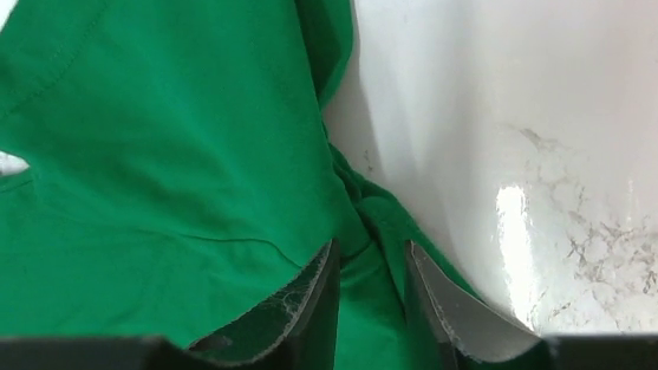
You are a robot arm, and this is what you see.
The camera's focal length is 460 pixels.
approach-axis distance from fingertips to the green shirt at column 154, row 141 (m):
0.05
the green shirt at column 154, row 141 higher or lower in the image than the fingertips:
higher
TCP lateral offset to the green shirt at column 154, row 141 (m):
left 0.08
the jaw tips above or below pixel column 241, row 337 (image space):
above
